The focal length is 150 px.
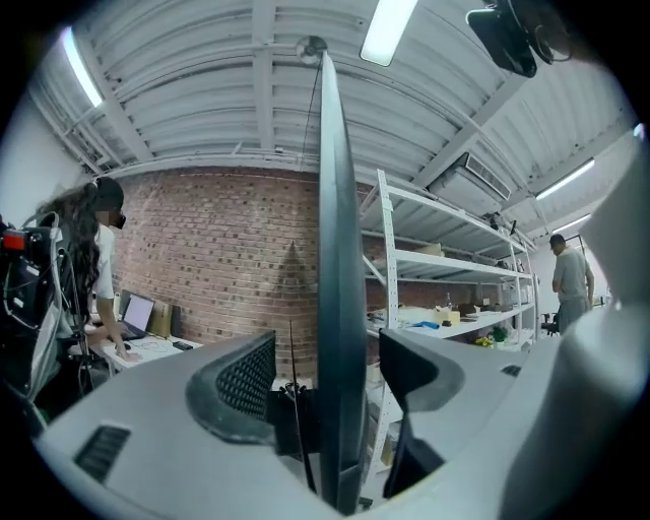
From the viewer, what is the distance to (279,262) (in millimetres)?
1275

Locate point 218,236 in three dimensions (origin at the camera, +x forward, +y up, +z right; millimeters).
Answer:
(1226, 209, -972)

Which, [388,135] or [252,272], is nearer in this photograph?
[252,272]

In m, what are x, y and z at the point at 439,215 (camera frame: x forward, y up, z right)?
(1.025, 0.341, 0.890)

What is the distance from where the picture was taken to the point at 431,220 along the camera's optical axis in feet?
3.684

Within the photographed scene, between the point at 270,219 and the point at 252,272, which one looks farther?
the point at 270,219

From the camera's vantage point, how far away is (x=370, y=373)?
2.947 ft

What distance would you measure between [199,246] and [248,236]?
478mm

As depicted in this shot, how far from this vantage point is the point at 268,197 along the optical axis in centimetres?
140.9

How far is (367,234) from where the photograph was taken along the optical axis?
144.7 cm

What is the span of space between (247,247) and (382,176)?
1.189 metres

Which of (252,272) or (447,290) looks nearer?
(252,272)

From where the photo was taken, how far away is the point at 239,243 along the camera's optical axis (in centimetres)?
124.8

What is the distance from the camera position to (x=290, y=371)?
106.7cm

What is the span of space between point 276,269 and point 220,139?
180.8 centimetres

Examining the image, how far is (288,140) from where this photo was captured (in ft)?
4.963

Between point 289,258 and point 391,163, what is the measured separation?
5.758ft

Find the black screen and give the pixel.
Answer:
(338, 305)
